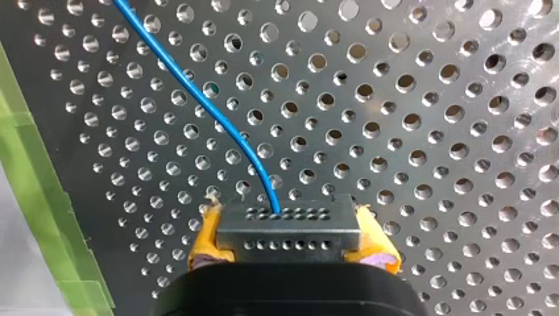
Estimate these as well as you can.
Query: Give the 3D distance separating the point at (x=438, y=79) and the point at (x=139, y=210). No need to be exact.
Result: ~19 cm
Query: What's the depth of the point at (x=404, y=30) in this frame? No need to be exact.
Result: ~19 cm
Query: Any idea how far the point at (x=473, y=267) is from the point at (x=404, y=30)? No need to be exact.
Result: ~14 cm
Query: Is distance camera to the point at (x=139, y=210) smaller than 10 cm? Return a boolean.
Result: false
